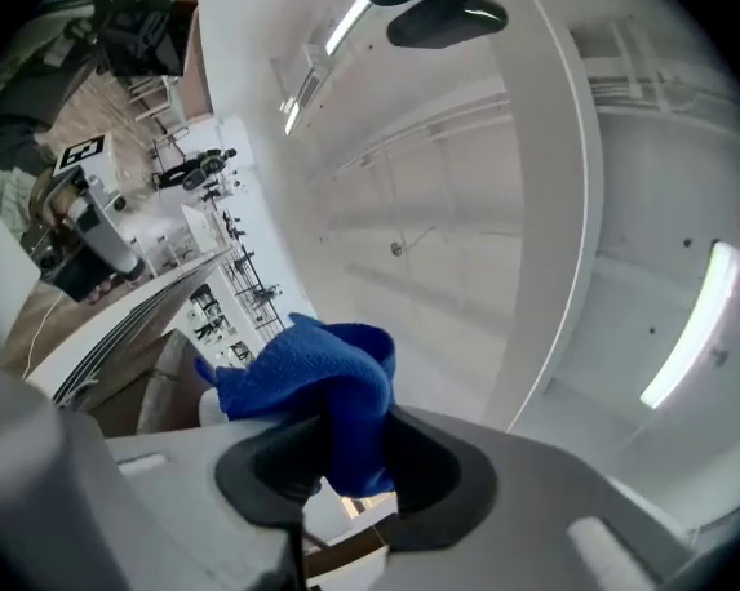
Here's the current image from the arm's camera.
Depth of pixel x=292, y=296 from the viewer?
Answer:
7.02 m
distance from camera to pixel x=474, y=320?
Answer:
2.79 m
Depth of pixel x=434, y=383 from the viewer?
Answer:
4.20 m
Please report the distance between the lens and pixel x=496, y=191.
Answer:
1.79 m
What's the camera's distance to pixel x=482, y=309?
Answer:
2.61 m
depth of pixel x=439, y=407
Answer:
4.29 m
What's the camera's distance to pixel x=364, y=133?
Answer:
2.70 m
